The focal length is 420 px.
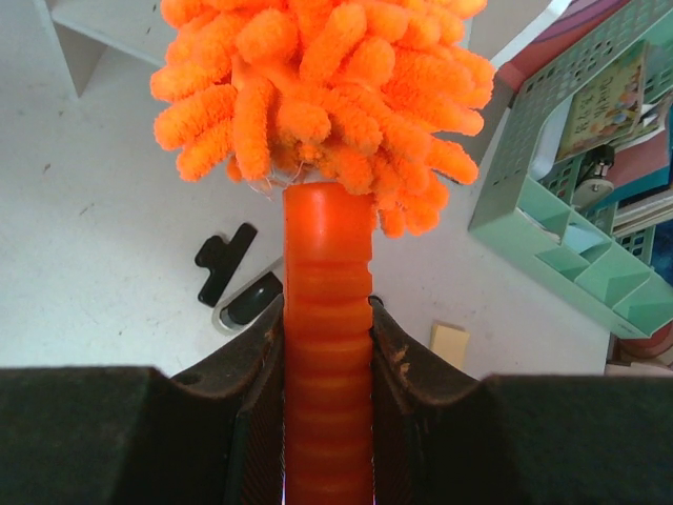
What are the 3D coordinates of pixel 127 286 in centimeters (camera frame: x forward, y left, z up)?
(42.2, 21.1, -3.0)

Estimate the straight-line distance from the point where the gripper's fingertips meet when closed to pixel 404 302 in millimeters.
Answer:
397

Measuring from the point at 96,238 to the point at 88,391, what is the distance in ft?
1.467

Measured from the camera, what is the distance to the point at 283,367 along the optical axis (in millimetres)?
105

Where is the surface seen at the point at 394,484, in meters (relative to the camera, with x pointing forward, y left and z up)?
(0.076, -0.011, -0.042)

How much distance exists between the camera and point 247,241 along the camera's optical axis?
1.546ft

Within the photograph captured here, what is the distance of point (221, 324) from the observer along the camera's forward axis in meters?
0.445

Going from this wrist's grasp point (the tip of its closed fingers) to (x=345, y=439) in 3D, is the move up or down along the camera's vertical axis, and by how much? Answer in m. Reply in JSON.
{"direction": "down", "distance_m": 0.028}

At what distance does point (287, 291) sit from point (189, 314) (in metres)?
0.358

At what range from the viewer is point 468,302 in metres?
0.571

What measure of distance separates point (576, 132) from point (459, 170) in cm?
56.9

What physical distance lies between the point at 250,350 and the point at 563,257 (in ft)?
1.944

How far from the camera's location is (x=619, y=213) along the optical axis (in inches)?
23.22

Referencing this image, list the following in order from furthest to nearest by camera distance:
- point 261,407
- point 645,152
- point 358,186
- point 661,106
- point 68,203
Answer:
point 645,152 → point 661,106 → point 68,203 → point 358,186 → point 261,407

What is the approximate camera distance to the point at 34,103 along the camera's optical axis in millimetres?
427

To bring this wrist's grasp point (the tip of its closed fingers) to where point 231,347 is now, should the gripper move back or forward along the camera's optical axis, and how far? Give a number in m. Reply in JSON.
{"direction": "back", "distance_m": 0.054}

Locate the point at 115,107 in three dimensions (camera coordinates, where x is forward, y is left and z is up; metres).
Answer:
(0.456, 0.243, 0.165)

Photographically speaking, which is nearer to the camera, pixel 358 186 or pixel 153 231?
pixel 358 186

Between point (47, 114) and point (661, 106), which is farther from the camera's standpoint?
point (661, 106)

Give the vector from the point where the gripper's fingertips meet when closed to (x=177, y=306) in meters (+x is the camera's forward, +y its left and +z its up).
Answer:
(0.285, 0.164, -0.035)

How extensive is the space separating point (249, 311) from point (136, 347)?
121 mm

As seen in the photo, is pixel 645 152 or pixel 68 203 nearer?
pixel 68 203

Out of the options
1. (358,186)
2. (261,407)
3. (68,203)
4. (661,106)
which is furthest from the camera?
(661,106)

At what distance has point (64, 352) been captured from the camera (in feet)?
1.278

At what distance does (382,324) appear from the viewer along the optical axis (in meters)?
0.114

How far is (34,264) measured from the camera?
0.396m
